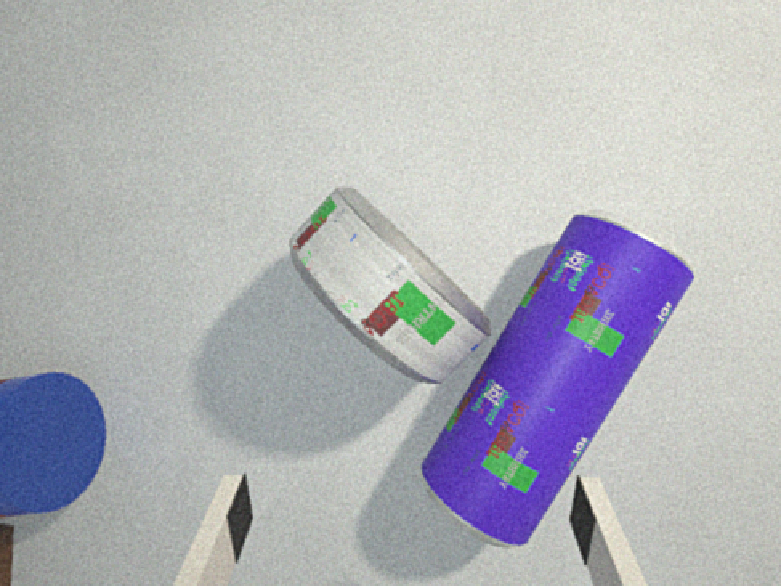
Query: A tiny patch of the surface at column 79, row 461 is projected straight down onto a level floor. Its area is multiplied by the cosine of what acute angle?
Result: 90 deg
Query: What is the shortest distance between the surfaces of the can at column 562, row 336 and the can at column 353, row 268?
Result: 6mm
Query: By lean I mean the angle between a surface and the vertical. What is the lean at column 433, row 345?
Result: 44 deg
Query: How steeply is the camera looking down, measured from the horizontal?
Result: 79 deg
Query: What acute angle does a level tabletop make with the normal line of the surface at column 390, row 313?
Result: 73 deg
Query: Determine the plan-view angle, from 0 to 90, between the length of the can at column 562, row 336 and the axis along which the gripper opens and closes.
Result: 59 deg
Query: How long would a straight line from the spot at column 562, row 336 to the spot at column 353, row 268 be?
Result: 82mm
